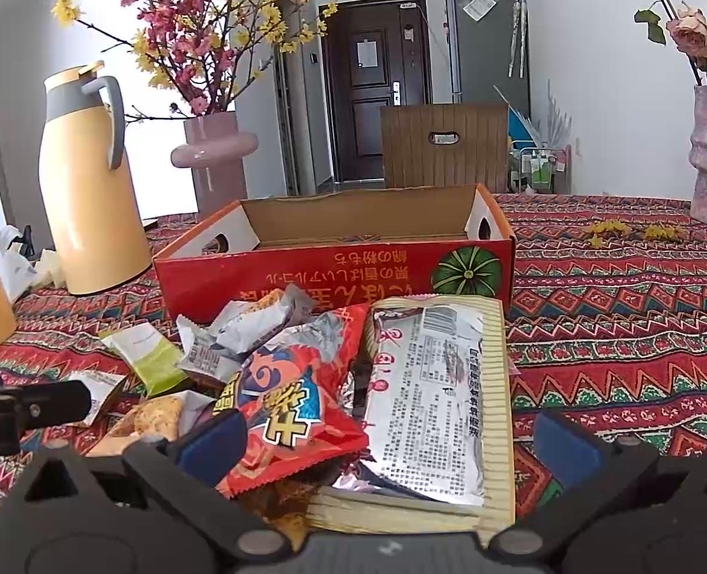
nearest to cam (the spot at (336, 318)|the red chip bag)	The red chip bag.
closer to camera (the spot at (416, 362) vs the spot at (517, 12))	The spot at (416, 362).
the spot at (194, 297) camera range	390 mm.
